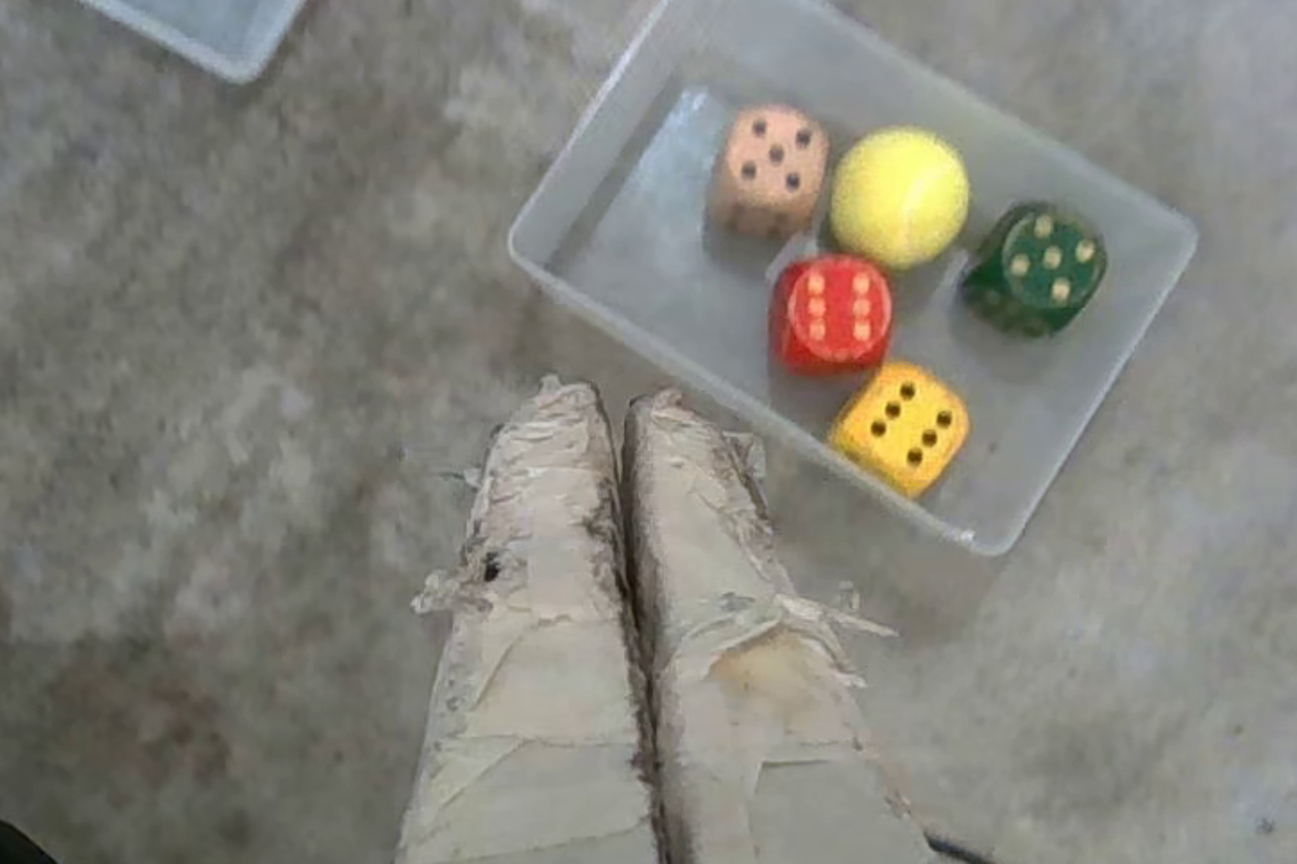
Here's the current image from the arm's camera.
[request] What width must the gripper clear to close on the yellow die located at <900, 424>? Round it.
[reply] That'd be about 0.05m.
[request] Could you tell me the width of the dark green die located at <1034, 269>? Round it.
[reply] Looks like 0.06m.
[request] Planning a pinch grasp on the red die located at <834, 315>: how wide is it? Round it.
[reply] 0.06m
[request] Find the depth of the beige die located at <766, 169>. Round it.
[reply] Close to 0.53m.
